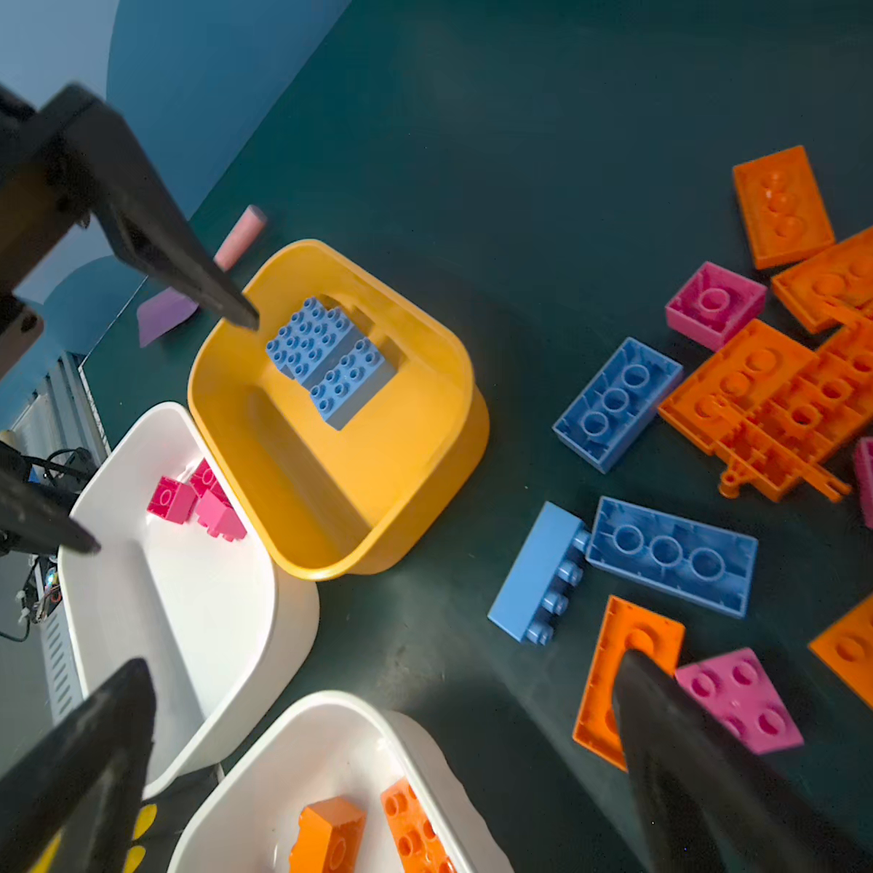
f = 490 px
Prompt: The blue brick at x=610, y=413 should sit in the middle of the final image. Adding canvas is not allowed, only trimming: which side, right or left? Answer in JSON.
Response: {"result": "left"}

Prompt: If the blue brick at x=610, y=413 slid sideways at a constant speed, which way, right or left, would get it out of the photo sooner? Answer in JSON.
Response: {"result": "right"}

